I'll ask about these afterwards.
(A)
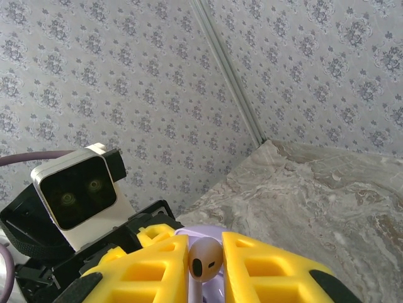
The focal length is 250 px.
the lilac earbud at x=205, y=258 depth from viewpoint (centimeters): 8
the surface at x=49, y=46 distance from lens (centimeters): 62
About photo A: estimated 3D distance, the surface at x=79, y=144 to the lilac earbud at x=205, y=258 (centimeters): 70
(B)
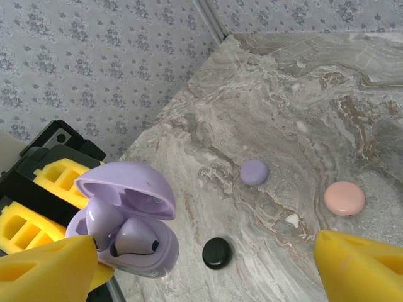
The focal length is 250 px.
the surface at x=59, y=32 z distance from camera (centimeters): 60
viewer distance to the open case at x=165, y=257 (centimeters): 11
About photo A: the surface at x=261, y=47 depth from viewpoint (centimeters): 72
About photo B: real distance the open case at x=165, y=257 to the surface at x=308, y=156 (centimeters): 37
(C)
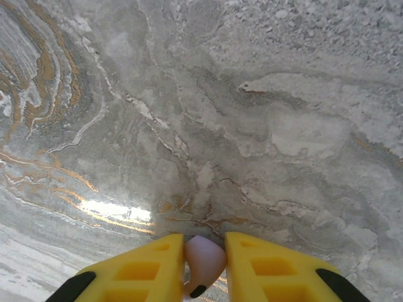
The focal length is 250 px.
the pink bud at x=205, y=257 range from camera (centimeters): 9
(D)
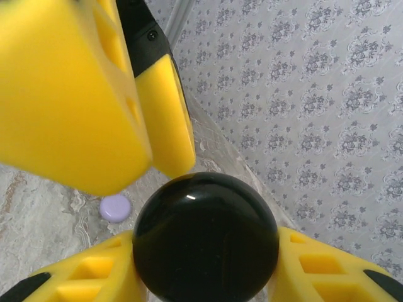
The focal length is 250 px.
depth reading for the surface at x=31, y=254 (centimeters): 32
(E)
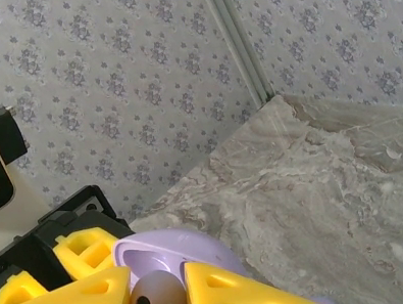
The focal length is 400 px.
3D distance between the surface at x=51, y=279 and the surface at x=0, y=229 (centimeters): 3
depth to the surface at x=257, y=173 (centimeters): 74
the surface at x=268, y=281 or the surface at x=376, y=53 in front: surface at x=268, y=281
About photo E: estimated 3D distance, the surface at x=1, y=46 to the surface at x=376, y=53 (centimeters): 64
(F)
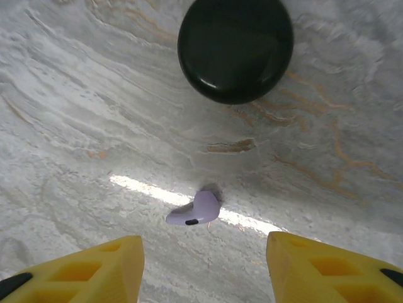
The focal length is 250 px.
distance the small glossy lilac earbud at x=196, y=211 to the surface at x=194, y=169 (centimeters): 2
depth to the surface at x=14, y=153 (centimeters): 16
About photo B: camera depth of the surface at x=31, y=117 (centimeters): 62
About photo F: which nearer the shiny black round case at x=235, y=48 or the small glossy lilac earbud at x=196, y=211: shiny black round case
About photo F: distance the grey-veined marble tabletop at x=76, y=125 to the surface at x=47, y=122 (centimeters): 2
